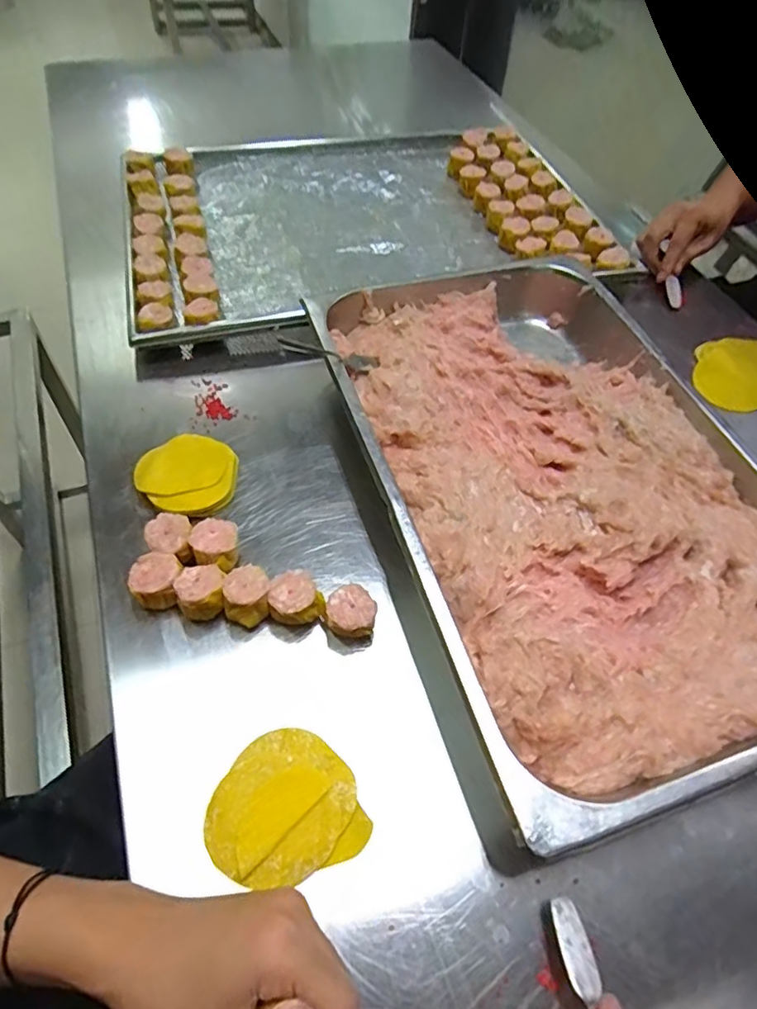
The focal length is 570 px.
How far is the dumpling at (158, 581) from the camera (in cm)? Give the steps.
Edges: (154, 551), (154, 611)
Real size ≈ 4.6 cm
Size in the image = 611 - 551 = 60 px
Distance = focal length · real size / size in the image = 570 · 4.6 / 60 = 43.7 cm
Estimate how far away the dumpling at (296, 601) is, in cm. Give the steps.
Edges: (267, 600), (324, 600)
Real size ≈ 4.4 cm
Size in the image = 324 - 267 = 57 px
Distance = focal length · real size / size in the image = 570 · 4.4 / 57 = 44.0 cm
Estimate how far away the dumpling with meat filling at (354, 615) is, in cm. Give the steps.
Edges: (351, 584), (351, 640)
Real size ≈ 4.3 cm
Size in the image = 640 - 584 = 56 px
Distance = focal length · real size / size in the image = 570 · 4.3 / 56 = 43.8 cm
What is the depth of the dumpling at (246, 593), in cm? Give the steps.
Edges: (247, 564), (247, 629)
Real size ≈ 5.0 cm
Size in the image = 629 - 564 = 65 px
Distance = focal length · real size / size in the image = 570 · 5.0 / 65 = 43.8 cm
